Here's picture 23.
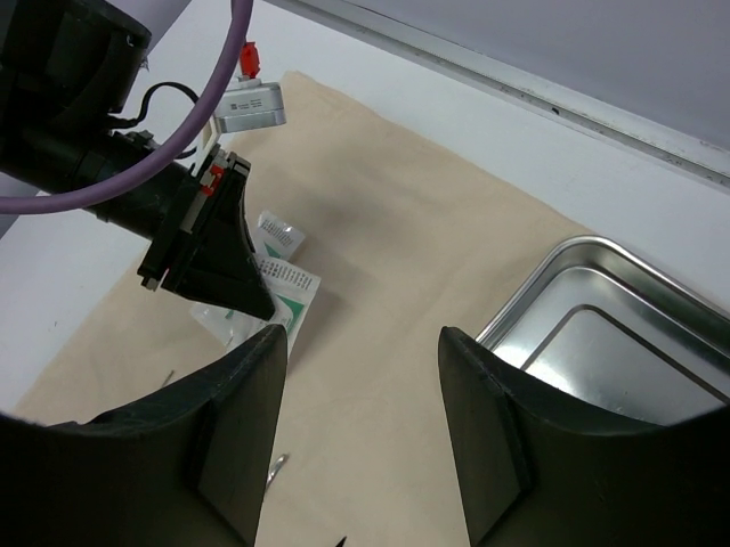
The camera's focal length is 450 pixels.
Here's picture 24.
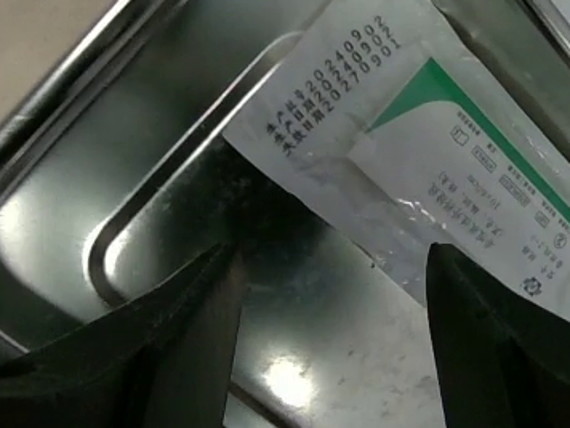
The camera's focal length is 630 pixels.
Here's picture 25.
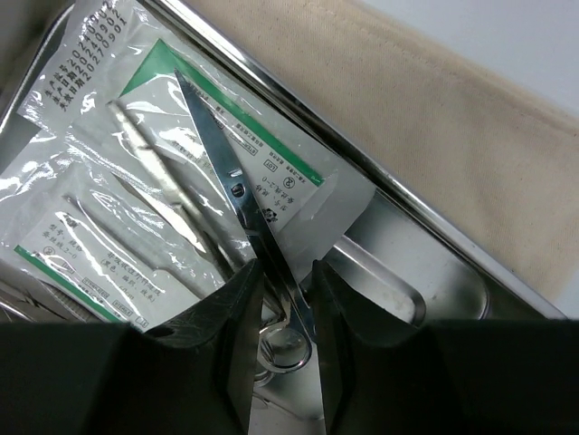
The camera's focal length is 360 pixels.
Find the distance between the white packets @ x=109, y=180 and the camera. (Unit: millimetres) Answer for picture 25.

141

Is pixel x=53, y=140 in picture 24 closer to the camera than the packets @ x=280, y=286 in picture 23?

Yes.

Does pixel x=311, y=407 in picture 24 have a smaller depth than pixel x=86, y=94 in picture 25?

No.

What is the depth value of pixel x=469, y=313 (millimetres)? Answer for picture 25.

165

